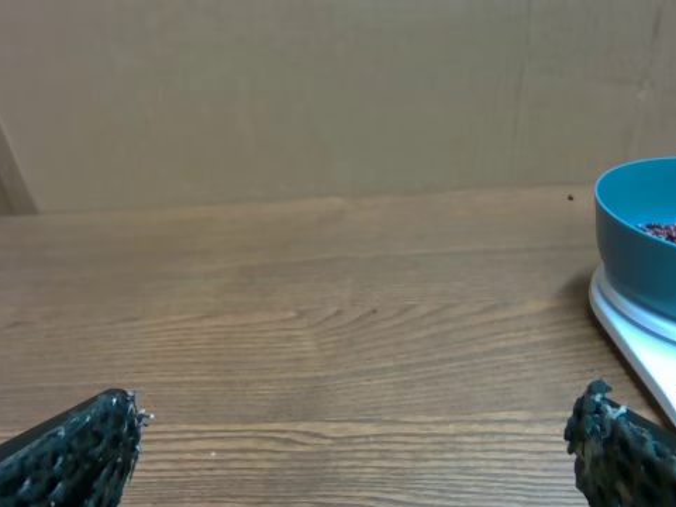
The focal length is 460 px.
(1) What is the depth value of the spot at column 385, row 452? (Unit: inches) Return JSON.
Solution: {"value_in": 10.6}
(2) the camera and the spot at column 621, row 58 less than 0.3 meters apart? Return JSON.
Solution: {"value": false}
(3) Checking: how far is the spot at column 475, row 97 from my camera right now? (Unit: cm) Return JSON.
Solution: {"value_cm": 54.2}
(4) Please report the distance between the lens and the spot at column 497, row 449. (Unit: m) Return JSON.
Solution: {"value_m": 0.262}
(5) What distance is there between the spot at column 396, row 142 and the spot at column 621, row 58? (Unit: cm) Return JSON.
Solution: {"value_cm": 27.6}
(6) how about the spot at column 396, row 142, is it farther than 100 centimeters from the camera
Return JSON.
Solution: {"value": false}
